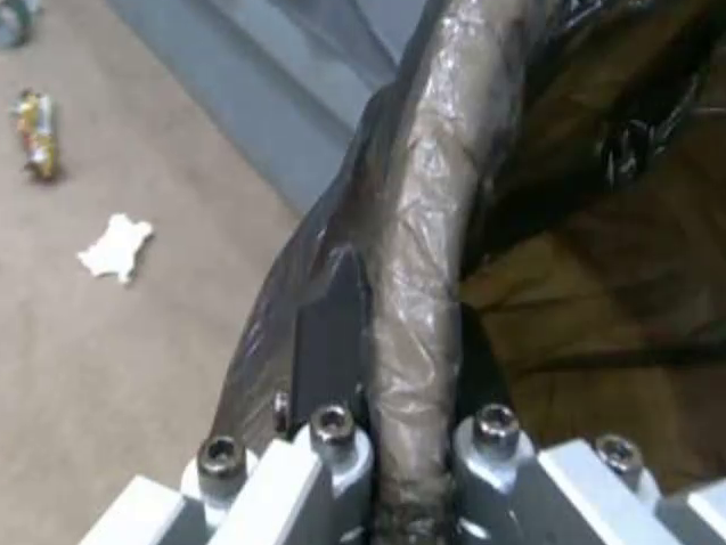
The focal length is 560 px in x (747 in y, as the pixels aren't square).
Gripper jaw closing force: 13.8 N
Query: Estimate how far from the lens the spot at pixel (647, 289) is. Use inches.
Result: 9.2 inches
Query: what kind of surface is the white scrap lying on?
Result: It's lying on a plain beige-brown floor that looks like carpet.
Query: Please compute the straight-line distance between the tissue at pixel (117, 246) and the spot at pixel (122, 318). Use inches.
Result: 4.4 inches
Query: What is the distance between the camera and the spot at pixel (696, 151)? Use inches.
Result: 8.4 inches
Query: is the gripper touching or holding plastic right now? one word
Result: Yes
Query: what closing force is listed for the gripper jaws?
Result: The gripper jaw closing force is listed as 13.8 N.
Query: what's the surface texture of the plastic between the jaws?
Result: It's crinkled and shiny, with lots of small wrinkles.
